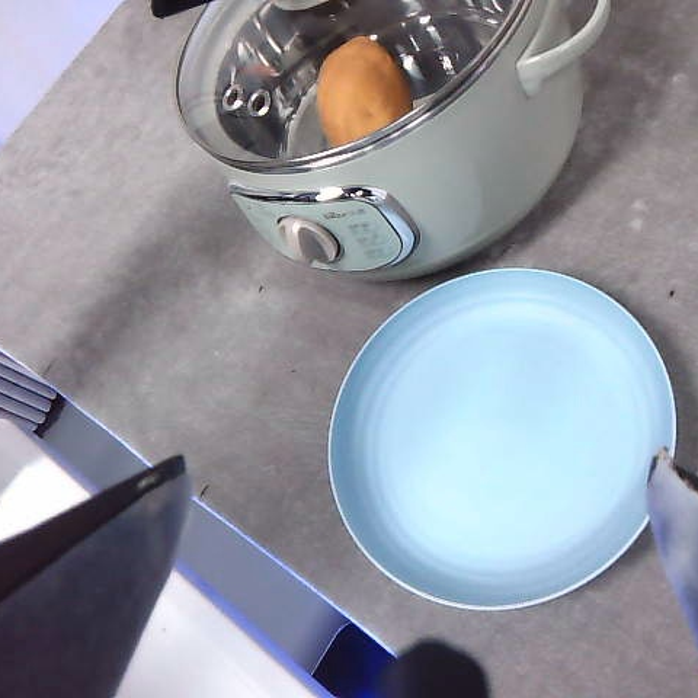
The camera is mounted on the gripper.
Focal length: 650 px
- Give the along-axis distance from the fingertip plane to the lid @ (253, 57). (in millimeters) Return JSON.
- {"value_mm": 398}
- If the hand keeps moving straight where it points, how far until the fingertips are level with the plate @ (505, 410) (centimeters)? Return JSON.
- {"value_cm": 23.5}
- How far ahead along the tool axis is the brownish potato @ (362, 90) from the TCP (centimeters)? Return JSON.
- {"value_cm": 32.9}
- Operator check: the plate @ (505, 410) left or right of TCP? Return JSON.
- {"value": "right"}
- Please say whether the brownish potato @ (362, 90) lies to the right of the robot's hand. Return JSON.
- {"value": false}
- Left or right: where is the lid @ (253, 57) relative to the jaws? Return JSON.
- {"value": "left"}
